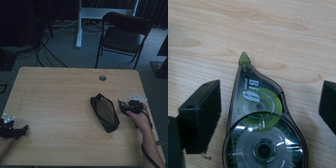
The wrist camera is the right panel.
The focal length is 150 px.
lens-to-pixel (206, 70) distance: 13 cm
lens-to-pixel (202, 159) distance: 10 cm
lens-to-correction tape roller near (261, 126) distance: 9 cm
